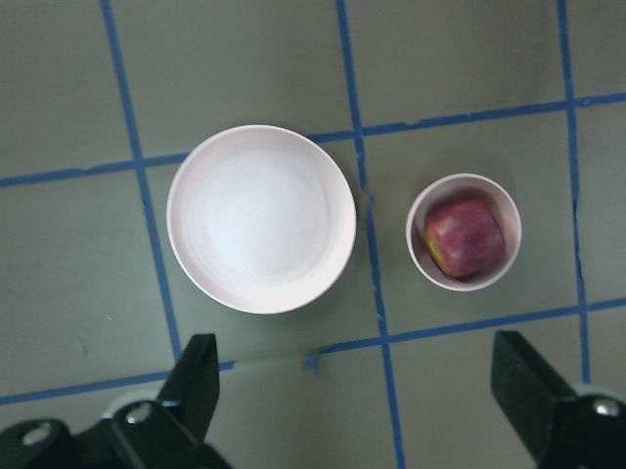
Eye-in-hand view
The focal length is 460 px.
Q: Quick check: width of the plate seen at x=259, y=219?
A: about 20 cm
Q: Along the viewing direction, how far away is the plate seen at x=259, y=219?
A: about 50 cm
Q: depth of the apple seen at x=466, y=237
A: about 45 cm
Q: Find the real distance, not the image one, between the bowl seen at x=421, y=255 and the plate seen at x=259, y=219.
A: about 18 cm
